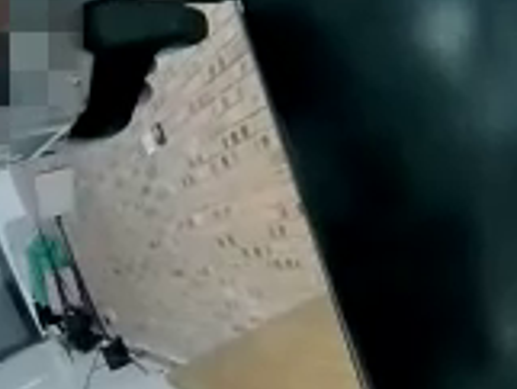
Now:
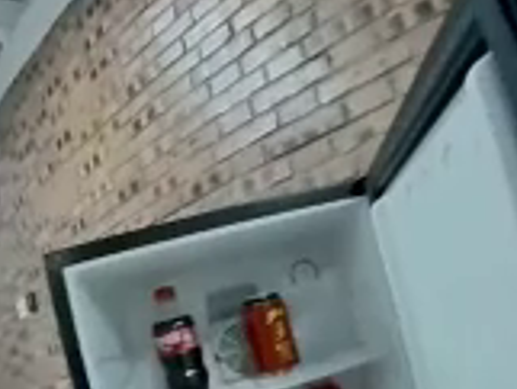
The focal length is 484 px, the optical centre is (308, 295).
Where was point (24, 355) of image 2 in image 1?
[156, 192]
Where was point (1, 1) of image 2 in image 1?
out of view
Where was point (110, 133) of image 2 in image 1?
out of view
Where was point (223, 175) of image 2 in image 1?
out of view
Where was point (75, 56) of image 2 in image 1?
out of view
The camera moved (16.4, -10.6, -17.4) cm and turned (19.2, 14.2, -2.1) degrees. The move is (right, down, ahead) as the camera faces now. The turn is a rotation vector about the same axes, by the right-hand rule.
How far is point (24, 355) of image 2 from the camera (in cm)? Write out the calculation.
In image 1: (156, 192)
Lens distortion: too large to triangulate
Depth by eye ≈ 236.4 cm
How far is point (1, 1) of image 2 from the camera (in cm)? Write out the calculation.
In image 1: out of view, so can't triangulate
Depth by eye ≈ 197.4 cm
